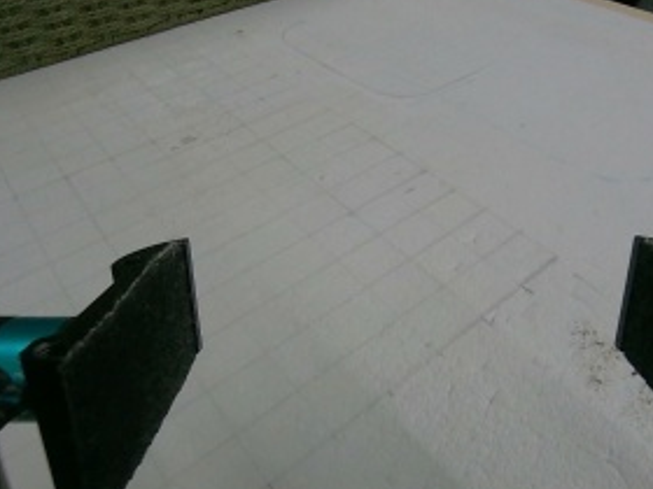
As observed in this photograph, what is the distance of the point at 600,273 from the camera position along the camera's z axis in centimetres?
20.0

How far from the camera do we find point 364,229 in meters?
0.227

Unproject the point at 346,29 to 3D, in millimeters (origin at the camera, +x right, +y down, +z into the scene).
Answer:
(16, -164, 385)

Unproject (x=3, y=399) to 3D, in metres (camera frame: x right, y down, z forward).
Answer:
(-0.043, 0.021, 0.070)

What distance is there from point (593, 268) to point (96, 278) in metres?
0.206

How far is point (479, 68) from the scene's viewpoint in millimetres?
330

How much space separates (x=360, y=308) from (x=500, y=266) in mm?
62

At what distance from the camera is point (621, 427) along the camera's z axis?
0.155m

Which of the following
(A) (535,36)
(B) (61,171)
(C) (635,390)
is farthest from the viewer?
(A) (535,36)

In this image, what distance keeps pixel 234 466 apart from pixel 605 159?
0.226 m

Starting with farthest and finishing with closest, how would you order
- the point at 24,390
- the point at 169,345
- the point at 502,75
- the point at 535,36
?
the point at 535,36
the point at 502,75
the point at 169,345
the point at 24,390

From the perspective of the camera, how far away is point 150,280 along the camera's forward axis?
0.085 metres

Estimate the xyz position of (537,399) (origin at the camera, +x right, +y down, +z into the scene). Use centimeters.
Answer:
(7.0, 5.1, 16.4)

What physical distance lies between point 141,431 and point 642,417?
0.154 m

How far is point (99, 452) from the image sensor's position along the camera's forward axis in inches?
2.68

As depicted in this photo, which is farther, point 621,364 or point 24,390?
point 621,364

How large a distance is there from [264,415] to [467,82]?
0.803ft

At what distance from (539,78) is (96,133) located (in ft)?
0.891

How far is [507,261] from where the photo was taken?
208 millimetres

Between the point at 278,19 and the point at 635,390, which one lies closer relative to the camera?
the point at 635,390

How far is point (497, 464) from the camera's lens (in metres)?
0.150

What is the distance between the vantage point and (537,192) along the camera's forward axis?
238 mm

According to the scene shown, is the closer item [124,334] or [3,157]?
[124,334]
